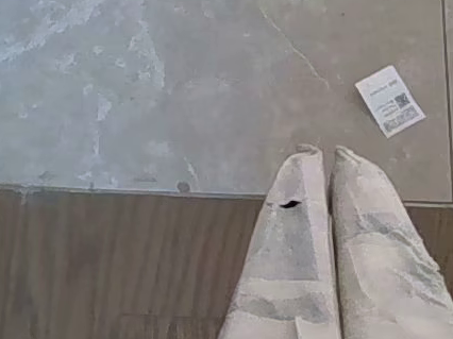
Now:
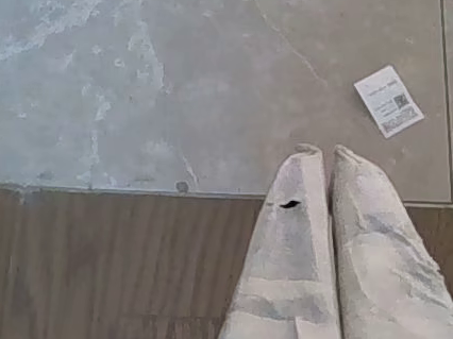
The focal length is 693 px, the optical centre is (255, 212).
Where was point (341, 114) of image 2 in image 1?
[342, 113]
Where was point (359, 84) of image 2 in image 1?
[361, 84]
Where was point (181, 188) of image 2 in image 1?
[182, 188]
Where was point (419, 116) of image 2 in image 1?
[420, 115]
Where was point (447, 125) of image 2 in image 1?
[448, 125]
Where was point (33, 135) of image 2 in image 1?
[34, 135]
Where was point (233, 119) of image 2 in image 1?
[234, 119]
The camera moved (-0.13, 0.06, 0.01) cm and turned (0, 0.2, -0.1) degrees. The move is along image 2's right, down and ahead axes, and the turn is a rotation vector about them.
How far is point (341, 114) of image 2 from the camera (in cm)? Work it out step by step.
Match in image 1: (342, 113)
Lens distortion: small
Corrected for the turn = (342, 113) rotated by (0, -0.2, 0.1) degrees = (340, 113)
Disparity in x = 340 − 341 = -1 px, too small to triangulate
Depth ≈ 77.8 cm
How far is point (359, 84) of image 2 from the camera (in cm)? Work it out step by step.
Match in image 1: (361, 84)
Lens distortion: small
Corrected for the turn = (361, 84) rotated by (0, -0.2, 0.1) degrees = (359, 84)
Disparity in x = 359 − 359 = 0 px, too small to triangulate
Depth ≈ 79.1 cm
